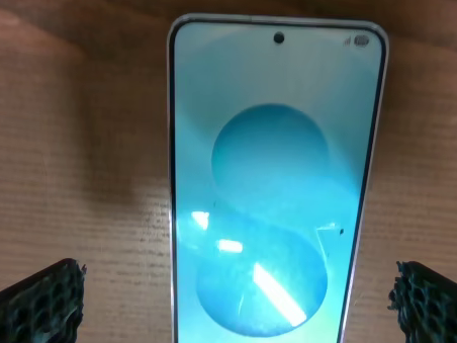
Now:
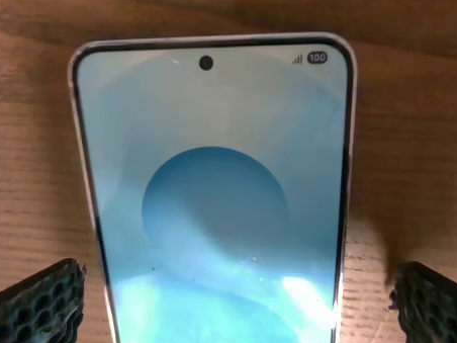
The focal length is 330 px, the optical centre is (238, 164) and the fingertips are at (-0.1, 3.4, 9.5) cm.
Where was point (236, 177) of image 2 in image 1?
[291, 130]
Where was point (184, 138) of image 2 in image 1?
[254, 96]
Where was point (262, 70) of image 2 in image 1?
[320, 47]
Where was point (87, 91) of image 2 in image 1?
[180, 54]
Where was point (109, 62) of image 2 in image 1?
[201, 32]
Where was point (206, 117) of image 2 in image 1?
[274, 81]
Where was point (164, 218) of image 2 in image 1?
[230, 160]
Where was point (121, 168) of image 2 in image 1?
[200, 118]
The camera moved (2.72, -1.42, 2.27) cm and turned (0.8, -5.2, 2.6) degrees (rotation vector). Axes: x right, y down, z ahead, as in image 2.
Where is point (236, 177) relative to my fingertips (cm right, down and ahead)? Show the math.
Match in image 1: (291, 130)
Lens distortion: small
Corrected for the turn = (291, 130) rotated by (-0.8, 5.2, -2.6) degrees = (321, 131)
Parallax in x = 321 - 236 = 85 px
Pixels from centre = 321 - 238 = 83 px
Depth = (focal length * move right - pixels from centre * move ahead) / parallax = (330 * 2.72 - 83 * 2.27) / 85 = (897.6 - 188.41) / 85 = 709.19 / 85 = 8.3 cm
Right of the camera = (x - centre x) * depth / focal length = (236 - 238) * 8.3 / 330 = -0.1 cm
Down from the camera = (y - centre y) * depth / focal length = (177 - 164) * 8.3 / 330 = 0.3 cm
Offset = (right, down, depth) - fingertips = (-0.1, 0.3, 8.3) - (-0.1, 3.4, 9.5) = (0.0, -3.1, -1.2) cm
Is that point where the fingertips would close? no
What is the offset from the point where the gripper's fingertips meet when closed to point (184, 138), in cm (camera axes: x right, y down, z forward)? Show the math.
Match in image 1: (254, 96)
Lens distortion: small
Corrected for the turn = (254, 96) rotated by (-0.8, 5.2, -2.6) degrees = (281, 99)
Parallax in x = 281 - 184 = 97 px
Pixels from centre = 281 - 238 = 43 px
Depth = (focal length * move right - pixels from centre * move ahead) / parallax = (330 * 2.72 - 43 * 2.27) / 97 = (897.6 - 97.61) / 97 = 799.99 / 97 = 8.2 cm
Right of the camera = (x - centre x) * depth / focal length = (184 - 238) * 8.2 / 330 = -1.3 cm
Down from the camera = (y - centre y) * depth / focal length = (138 - 164) * 8.2 / 330 = -0.6 cm
Offset = (right, down, depth) - fingertips = (-1.3, -0.6, 8.2) - (-0.1, 3.4, 9.5) = (-1.2, -4.0, -1.3) cm
Is that point where the fingertips would close? no
